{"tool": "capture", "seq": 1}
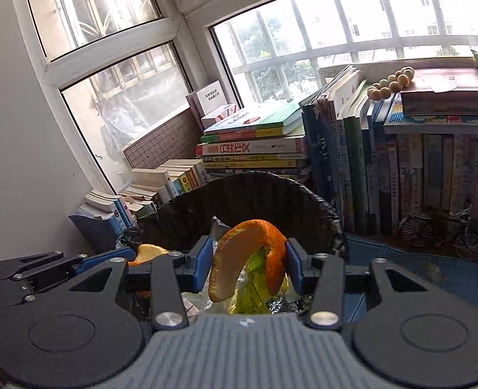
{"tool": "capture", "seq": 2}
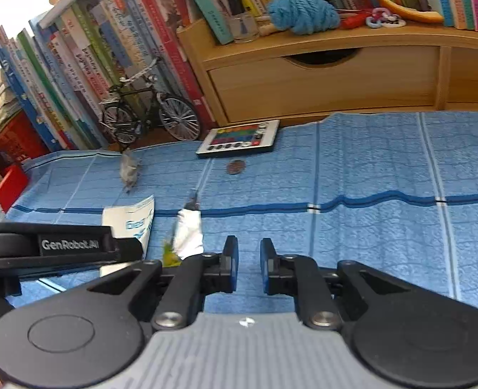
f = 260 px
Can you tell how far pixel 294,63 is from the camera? 0.232 m
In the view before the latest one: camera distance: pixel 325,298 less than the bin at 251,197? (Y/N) Y
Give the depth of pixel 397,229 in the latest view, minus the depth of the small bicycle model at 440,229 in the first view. -0.223 m
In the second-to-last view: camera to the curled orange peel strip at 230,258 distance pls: 0.137 m
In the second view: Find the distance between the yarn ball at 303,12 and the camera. 0.192 m
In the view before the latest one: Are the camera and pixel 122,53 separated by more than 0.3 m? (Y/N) Y
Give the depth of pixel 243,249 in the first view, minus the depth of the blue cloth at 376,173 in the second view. -0.057 m
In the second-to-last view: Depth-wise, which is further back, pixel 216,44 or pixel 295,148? Pixel 216,44
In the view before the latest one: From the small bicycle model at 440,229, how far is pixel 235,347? 0.495 m
